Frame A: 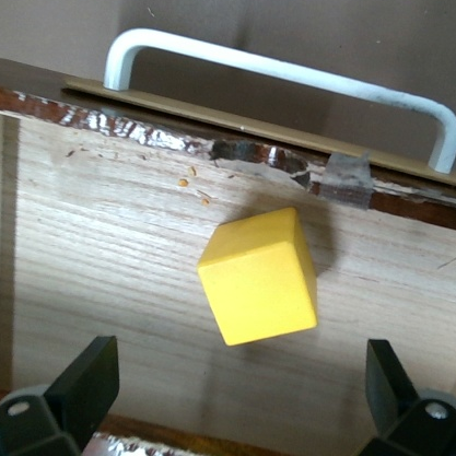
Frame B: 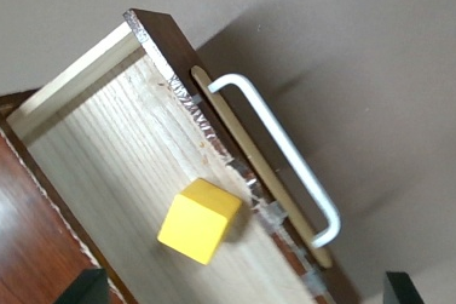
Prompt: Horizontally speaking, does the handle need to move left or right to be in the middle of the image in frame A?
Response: right

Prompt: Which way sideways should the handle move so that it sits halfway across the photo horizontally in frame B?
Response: left

